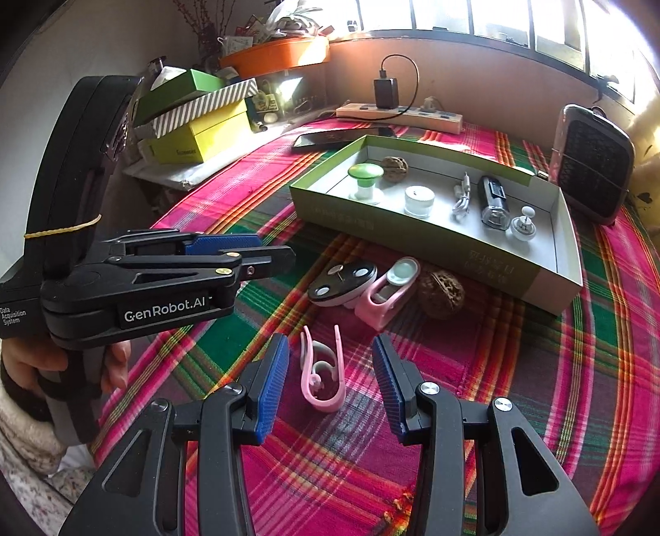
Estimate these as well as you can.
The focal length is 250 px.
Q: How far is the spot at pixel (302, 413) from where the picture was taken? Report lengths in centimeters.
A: About 12.3 centimeters
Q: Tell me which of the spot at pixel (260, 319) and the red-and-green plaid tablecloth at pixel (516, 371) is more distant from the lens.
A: The spot at pixel (260, 319)
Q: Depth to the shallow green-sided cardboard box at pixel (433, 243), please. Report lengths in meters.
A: About 0.161 meters
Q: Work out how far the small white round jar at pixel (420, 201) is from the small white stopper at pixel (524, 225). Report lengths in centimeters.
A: About 9.7 centimeters
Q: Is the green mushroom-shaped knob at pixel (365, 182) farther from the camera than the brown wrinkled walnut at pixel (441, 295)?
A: Yes
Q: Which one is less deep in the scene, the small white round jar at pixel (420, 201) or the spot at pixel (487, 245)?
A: The spot at pixel (487, 245)
